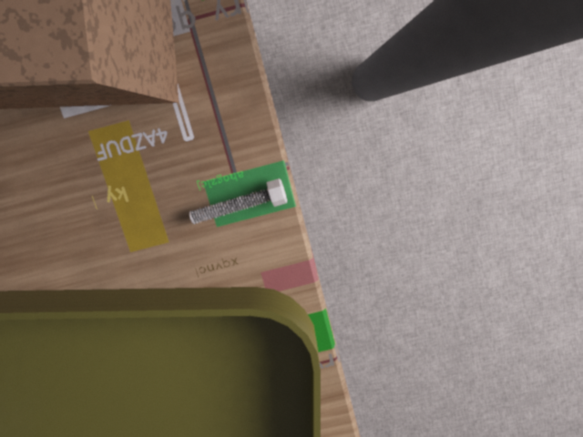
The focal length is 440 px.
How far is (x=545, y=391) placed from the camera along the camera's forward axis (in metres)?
1.133

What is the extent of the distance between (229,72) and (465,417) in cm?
122.7

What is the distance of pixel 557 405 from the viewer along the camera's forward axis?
114.2 cm

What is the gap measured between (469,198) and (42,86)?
1041 millimetres

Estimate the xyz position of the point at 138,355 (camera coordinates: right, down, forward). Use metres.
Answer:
(-0.070, 0.063, 0.201)

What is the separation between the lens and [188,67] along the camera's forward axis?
17.9cm

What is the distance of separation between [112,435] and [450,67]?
1.455ft

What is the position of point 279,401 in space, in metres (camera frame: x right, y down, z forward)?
(-0.006, 0.087, 0.207)

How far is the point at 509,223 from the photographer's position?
1.042 meters

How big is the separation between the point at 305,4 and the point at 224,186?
0.874 meters

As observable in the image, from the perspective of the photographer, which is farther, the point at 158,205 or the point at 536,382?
the point at 536,382

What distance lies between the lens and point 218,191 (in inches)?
7.44

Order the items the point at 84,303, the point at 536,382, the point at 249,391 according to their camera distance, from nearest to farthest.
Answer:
the point at 84,303 < the point at 249,391 < the point at 536,382

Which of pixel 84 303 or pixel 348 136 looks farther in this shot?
pixel 348 136

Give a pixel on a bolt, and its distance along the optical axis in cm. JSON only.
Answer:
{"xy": [241, 202], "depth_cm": 18.3}

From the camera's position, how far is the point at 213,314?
6.84 inches

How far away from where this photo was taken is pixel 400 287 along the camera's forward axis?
1070 mm

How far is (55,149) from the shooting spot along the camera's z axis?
0.605ft
